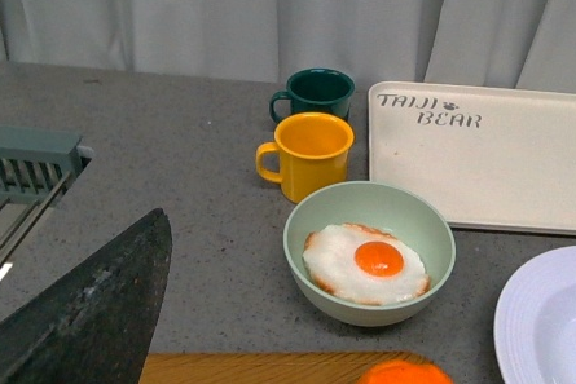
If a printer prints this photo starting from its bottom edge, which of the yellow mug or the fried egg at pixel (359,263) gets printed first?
the fried egg
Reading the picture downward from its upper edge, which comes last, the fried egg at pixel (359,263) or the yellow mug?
the fried egg
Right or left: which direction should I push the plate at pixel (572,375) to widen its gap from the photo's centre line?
right
